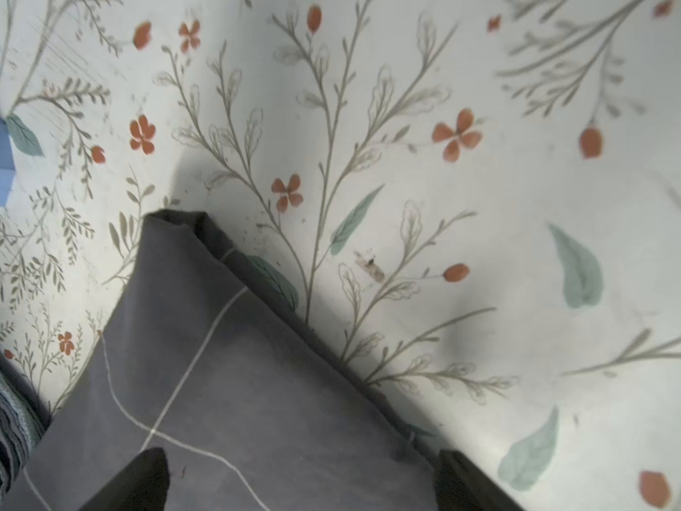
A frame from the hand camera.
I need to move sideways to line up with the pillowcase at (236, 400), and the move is 1.2in to the left.
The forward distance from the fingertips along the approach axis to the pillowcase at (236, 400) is 1.4in.
